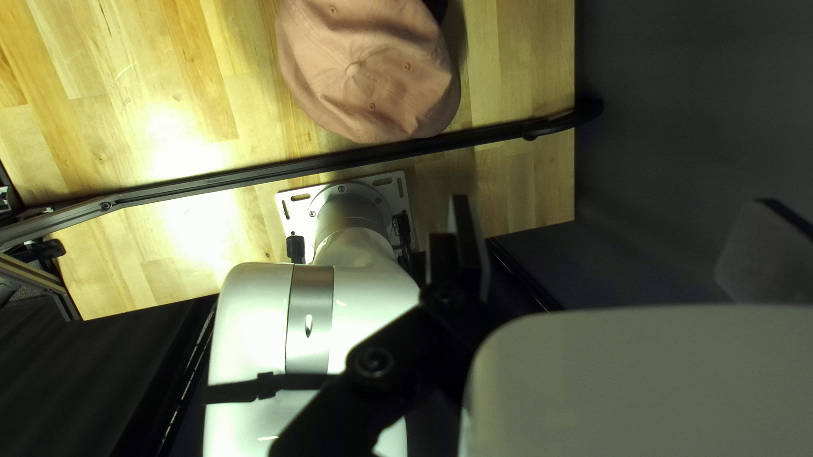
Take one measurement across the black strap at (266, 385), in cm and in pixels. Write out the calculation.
Physical size ~ 9.6 cm
Edges: (205, 397), (326, 374)
Apparent size = sqrt((326 - 205)**2 + (397 - 374)**2) = 123 px
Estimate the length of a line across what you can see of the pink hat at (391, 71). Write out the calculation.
Physical size ~ 19.0 cm
Edges: (281, 71), (455, 71)
Apparent size = 455 - 281 = 174 px
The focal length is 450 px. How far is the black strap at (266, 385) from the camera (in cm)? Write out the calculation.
Depth = focal length * physical size / apparent size = 450 * 9.6 / 123 = 35.1 cm
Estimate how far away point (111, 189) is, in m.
0.606
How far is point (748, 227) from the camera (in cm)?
13.5
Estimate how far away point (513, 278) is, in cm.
106.5
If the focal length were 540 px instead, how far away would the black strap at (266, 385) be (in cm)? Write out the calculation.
Depth = focal length * physical size / apparent size = 540 * 9.6 / 123 = 42.1 cm
